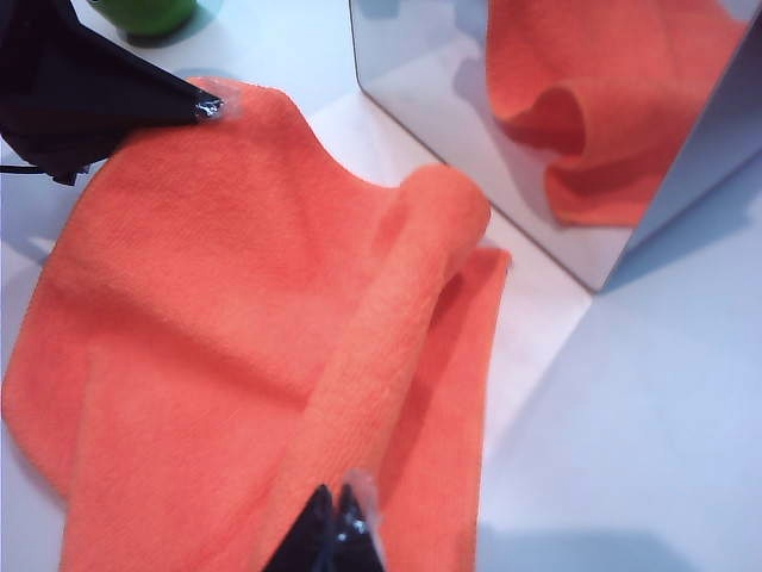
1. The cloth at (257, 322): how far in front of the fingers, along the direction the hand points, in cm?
Around 14.0 cm forward.
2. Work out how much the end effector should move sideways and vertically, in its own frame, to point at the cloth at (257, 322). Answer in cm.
Move 5.4 cm left and 6.4 cm down.
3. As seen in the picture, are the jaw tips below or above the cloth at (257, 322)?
The jaw tips appear below the cloth at (257, 322) in the picture.
